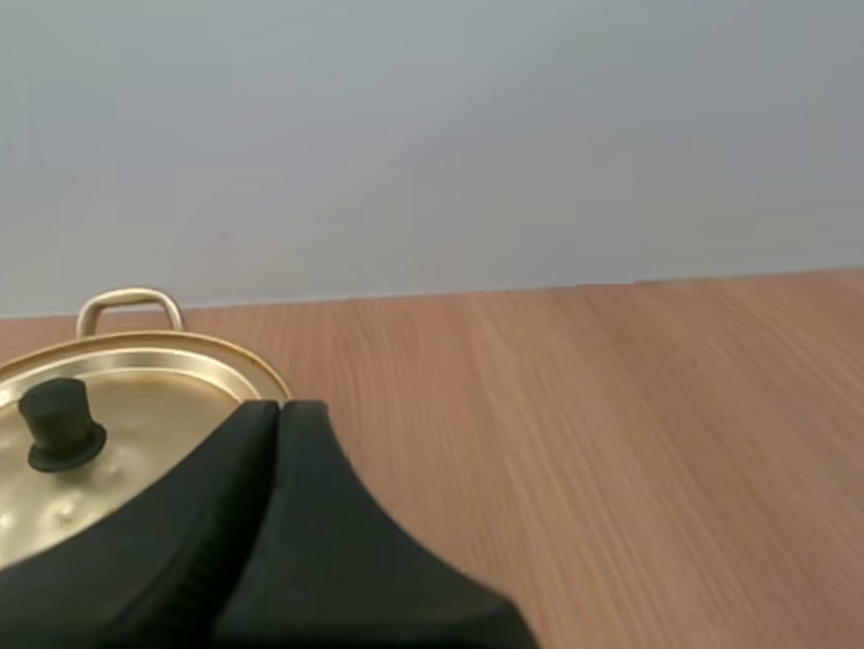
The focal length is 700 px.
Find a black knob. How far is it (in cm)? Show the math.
Position in the image: (69, 439)
Edges: (45, 381), (74, 466)
Size in pixels = √((74 − 45)² + (466 − 381)²) = 90 px
Actual size ≈ 3.1 cm
Distance = focal length × actual size ÷ size in pixels = 700 × 3.1 ÷ 90 = 24.1 cm
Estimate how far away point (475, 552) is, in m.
0.295
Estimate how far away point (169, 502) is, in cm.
8.1
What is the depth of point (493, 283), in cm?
50.6
